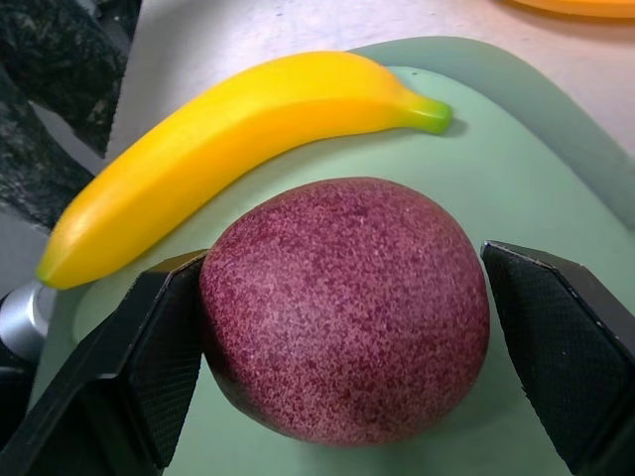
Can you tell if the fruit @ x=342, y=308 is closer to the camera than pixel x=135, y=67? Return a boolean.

true

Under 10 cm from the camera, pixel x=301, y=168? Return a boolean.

false

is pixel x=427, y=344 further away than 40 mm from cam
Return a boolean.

true

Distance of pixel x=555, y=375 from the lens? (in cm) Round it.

About 7 cm.

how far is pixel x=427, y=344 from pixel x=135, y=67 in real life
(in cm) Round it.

Looks like 29 cm.

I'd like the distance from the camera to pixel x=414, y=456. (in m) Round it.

I'd estimate 0.09 m.

